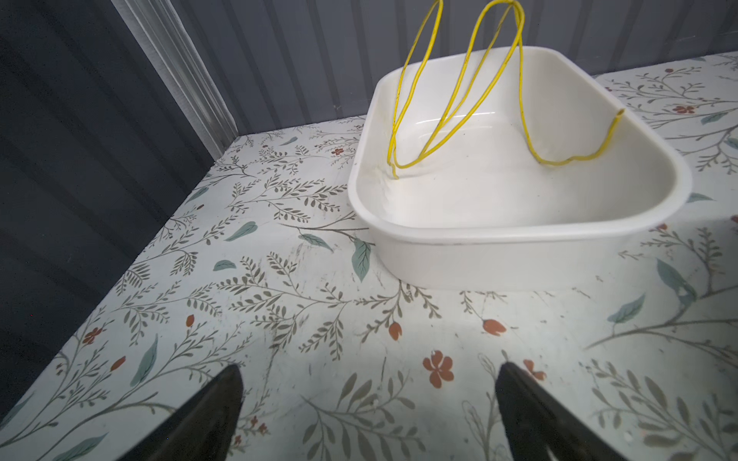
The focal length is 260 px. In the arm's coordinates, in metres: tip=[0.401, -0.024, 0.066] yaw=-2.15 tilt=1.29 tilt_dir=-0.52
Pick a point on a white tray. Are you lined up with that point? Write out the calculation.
White tray: at (482, 219)
Going straight down, the gripper lands at: (388, 421)
Gap right in the picture ≈ 0.082 m
Gap up in the picture ≈ 0.117 m
Picture right, in the arm's axes = (cos(yaw), sin(yaw)) = (cos(-2.15), sin(-2.15)) = (-0.547, -0.837)
Picture up, in the arm's axes = (-sin(yaw), cos(yaw)) = (0.837, -0.547)
Move = gap right × picture right + gap up × picture up = 0.082 × (-0.547, -0.837) + 0.117 × (0.837, -0.547) = (0.053, -0.133) m
Target = tip + move = (0.401, -0.024) + (0.053, -0.133) = (0.454, -0.157) m
Distance to move = √(0.053² + (-0.133)²) = 0.143 m
Lined up (within 0.02 m)? 0.143 ≥ 0.02, so no
